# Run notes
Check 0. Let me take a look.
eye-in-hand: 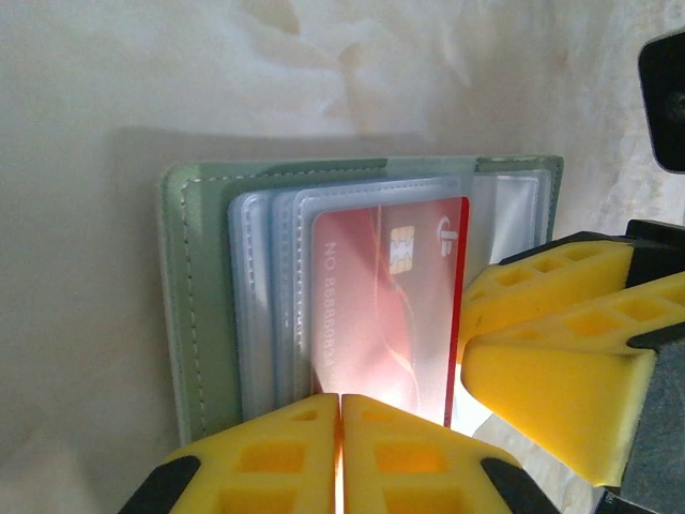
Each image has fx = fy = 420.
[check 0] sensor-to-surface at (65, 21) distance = 2.4 inches.
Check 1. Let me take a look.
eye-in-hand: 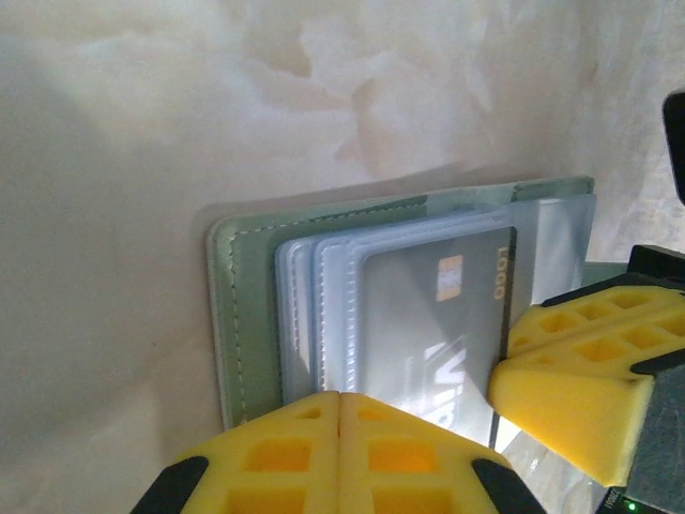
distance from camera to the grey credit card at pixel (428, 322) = 4.1 inches.
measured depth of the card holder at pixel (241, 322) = 3.1 inches.
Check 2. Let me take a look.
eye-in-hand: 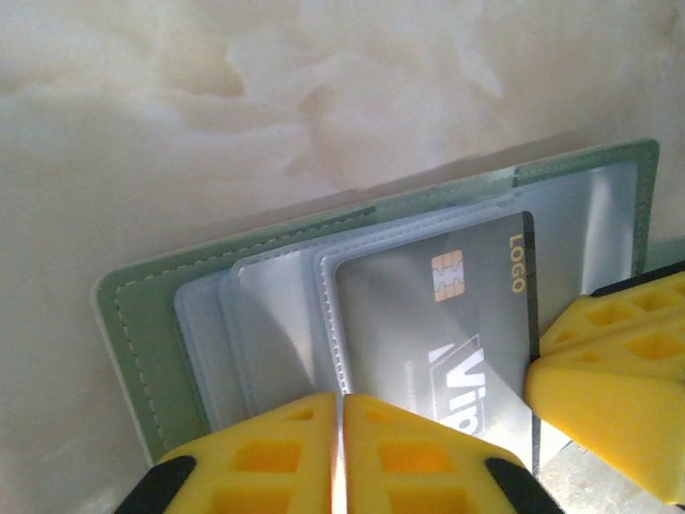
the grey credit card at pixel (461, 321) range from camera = 4.1 inches.
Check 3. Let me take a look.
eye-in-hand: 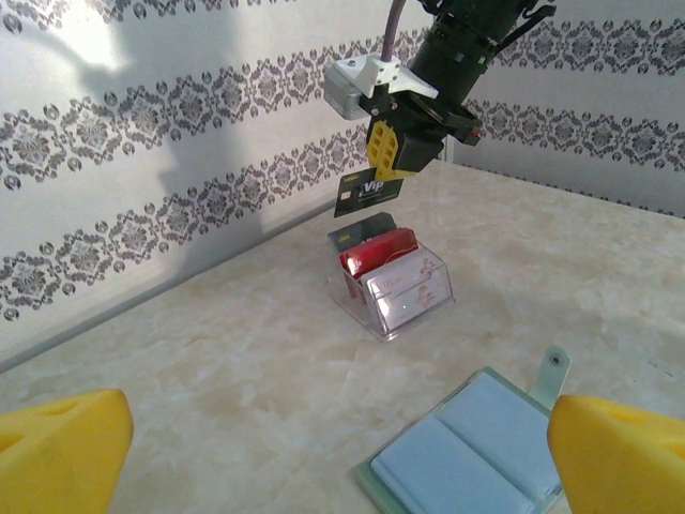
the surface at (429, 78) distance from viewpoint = 13.7 inches.
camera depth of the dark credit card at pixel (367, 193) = 17.1 inches.
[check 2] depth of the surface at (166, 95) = 2.9 inches.
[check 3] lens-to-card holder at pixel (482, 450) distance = 12.4 inches.
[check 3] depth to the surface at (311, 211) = 28.3 inches.
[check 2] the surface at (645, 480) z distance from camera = 3.8 inches.
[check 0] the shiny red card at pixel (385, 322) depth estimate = 3.9 inches.
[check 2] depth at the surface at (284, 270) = 3.3 inches.
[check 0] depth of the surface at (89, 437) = 2.8 inches.
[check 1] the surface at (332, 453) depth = 2.6 inches.
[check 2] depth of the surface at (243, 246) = 3.3 inches.
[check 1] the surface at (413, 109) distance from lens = 4.1 inches.
